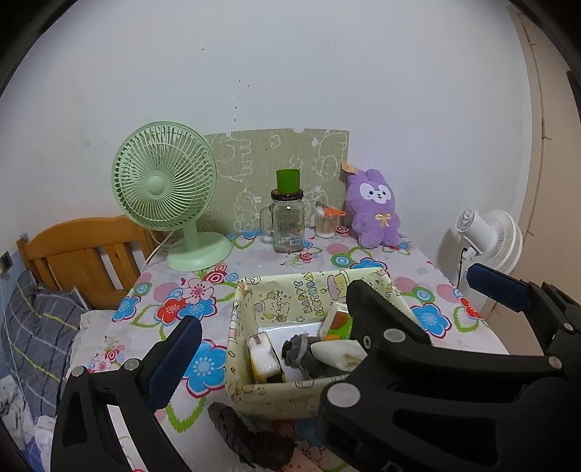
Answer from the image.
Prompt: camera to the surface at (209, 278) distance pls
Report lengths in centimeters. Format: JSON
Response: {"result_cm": 44.3}

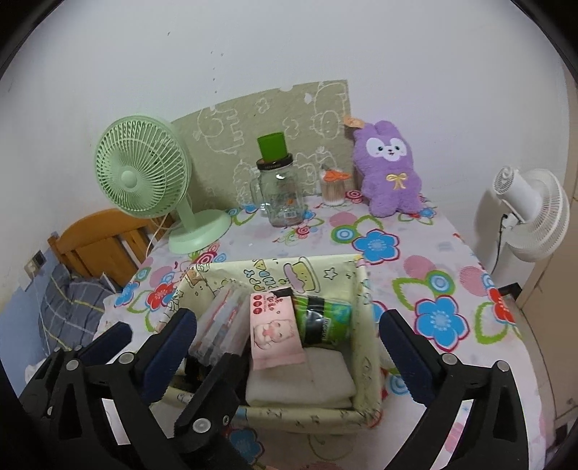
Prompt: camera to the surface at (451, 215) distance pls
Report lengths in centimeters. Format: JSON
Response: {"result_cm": 56.4}

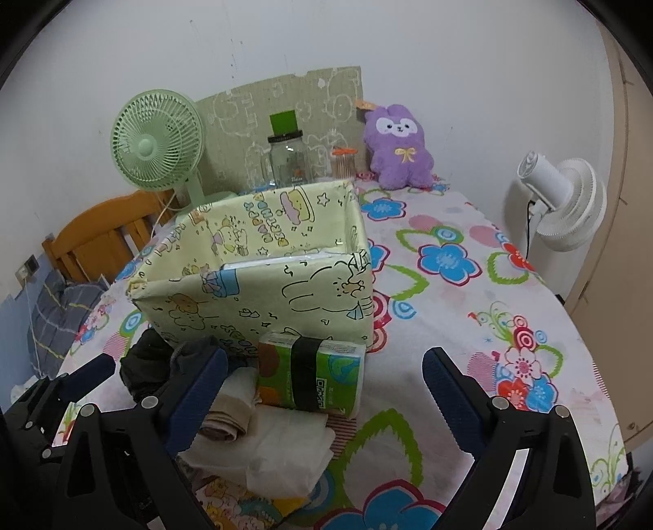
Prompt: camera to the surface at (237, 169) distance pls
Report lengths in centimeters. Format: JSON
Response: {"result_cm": 59.1}

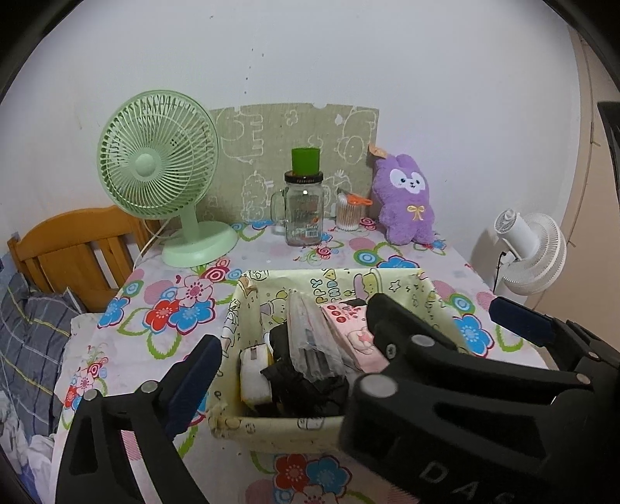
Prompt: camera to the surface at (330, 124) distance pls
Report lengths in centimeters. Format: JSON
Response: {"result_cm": 46.4}

